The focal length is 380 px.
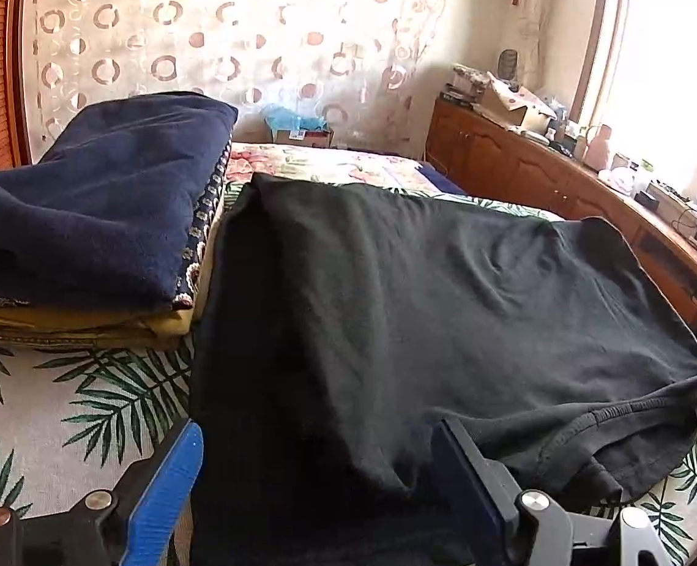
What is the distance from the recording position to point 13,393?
126mm

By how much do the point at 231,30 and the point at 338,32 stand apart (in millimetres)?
520

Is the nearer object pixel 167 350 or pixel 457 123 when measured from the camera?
pixel 167 350

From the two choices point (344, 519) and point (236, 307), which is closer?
point (344, 519)

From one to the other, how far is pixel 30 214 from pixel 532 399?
266 mm

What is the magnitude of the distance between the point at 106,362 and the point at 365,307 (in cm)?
14.0

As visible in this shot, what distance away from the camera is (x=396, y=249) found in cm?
27.2

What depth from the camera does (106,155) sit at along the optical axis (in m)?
0.18

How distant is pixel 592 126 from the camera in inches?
53.84

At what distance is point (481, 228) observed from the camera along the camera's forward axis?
0.36 meters

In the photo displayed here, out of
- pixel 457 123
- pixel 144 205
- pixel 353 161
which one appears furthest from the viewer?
pixel 457 123

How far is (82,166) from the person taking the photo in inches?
6.52

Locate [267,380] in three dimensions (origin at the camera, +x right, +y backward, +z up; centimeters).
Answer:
(-3.7, -16.7, -4.5)

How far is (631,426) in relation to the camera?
0.17 m

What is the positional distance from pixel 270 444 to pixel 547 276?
0.28m

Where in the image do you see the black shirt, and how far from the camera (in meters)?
(387, 317), 0.216 meters

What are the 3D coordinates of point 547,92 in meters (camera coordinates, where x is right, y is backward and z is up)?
(1.072, -1.637, 1.047)

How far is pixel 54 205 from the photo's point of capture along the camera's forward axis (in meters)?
0.14
